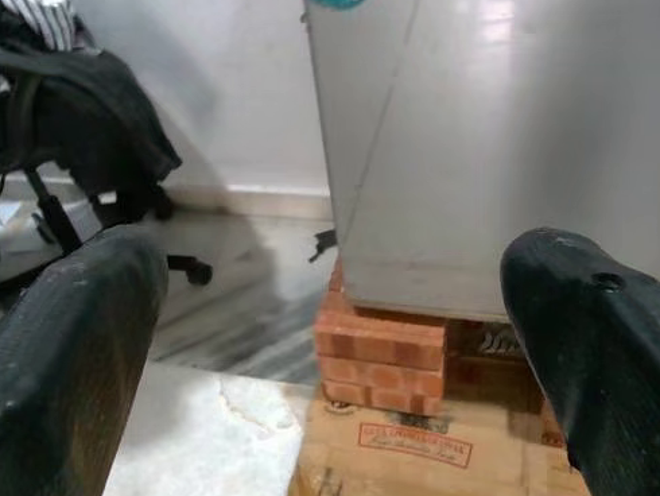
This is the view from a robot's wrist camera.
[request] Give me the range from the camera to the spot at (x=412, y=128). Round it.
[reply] 64 centimetres
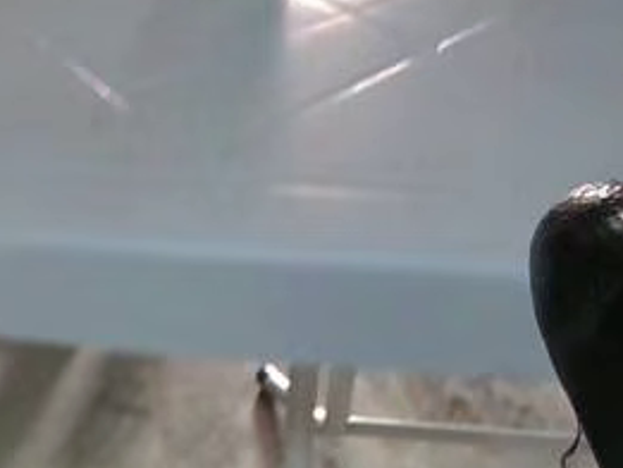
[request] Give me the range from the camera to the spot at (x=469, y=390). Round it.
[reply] 125 centimetres
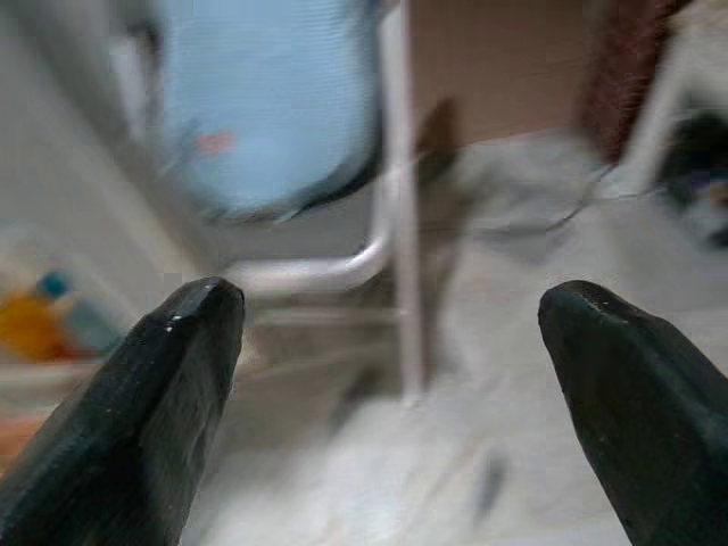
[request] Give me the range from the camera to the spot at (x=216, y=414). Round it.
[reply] 9 centimetres
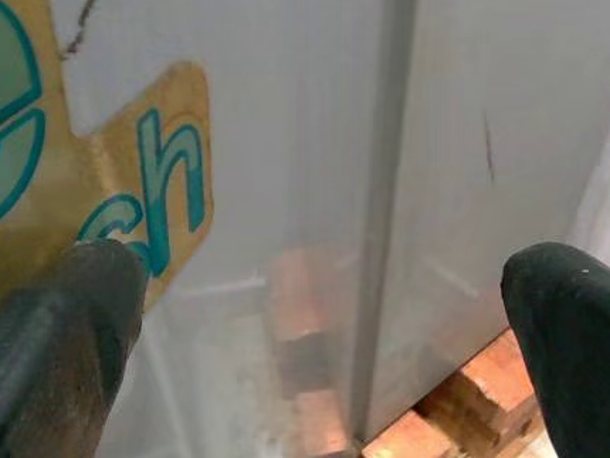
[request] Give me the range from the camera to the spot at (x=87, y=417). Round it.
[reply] 8 centimetres
